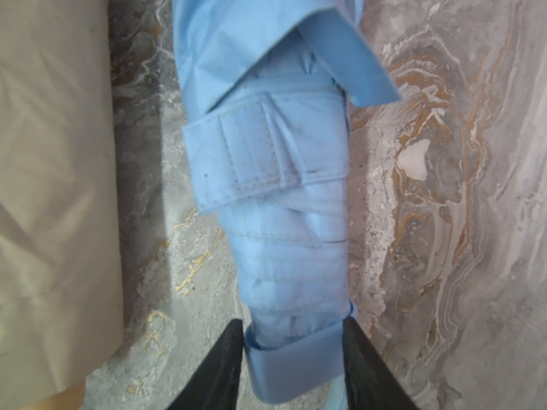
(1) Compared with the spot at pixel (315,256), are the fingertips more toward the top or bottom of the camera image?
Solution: The fingertips are closer to the bottom edge than the spot at pixel (315,256).
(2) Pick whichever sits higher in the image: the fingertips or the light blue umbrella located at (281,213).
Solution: In the image, the light blue umbrella located at (281,213) appears higher than the fingertips.
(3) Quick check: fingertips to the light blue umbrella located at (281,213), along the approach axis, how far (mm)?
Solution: Something like 11 mm.
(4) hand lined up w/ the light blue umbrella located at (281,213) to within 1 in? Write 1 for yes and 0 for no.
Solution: 0
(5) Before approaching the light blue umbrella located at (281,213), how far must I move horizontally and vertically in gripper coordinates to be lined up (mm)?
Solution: Move the gripper 4 mm to the left and 47 mm up.
